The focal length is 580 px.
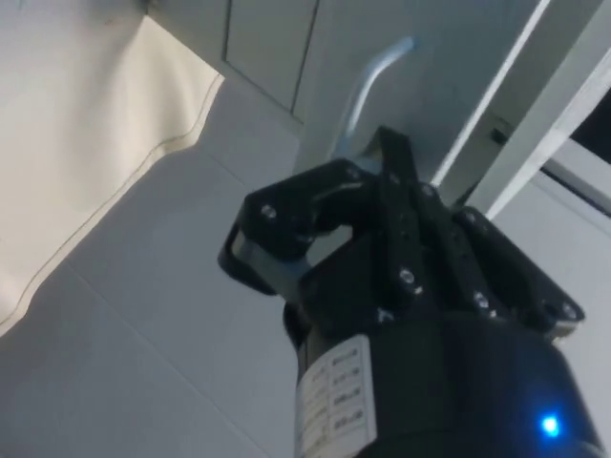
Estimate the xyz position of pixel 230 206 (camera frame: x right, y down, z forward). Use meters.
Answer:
(-0.177, -0.074, 1.328)

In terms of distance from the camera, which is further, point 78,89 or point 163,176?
point 163,176

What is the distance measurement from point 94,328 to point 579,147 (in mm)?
1339

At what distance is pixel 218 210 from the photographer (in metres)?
1.33

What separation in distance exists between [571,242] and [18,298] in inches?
40.22

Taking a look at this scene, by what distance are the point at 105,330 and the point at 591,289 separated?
1.03m

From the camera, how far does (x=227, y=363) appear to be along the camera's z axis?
4.092ft

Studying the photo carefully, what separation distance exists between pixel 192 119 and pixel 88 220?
16.2 centimetres

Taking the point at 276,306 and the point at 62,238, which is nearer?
the point at 62,238

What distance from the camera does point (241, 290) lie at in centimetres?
128.4

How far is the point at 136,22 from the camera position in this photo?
49.7cm

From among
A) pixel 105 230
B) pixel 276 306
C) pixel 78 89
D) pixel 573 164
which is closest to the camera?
pixel 78 89

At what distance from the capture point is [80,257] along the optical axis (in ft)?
4.44

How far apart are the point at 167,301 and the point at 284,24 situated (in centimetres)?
97.6

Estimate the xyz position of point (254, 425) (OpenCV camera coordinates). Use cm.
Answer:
(-11.0, 38.5, 120.6)

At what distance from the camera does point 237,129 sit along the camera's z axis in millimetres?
1369

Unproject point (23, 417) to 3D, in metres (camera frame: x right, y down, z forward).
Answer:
(-0.617, 0.388, 1.272)

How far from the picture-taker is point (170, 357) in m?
1.26

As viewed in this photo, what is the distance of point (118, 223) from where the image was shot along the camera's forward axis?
136.1 cm

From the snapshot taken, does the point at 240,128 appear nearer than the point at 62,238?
No

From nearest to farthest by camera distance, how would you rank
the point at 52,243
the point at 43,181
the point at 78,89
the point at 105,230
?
the point at 78,89 < the point at 43,181 < the point at 52,243 < the point at 105,230

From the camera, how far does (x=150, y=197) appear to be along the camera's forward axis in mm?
1364

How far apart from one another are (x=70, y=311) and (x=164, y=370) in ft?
0.87
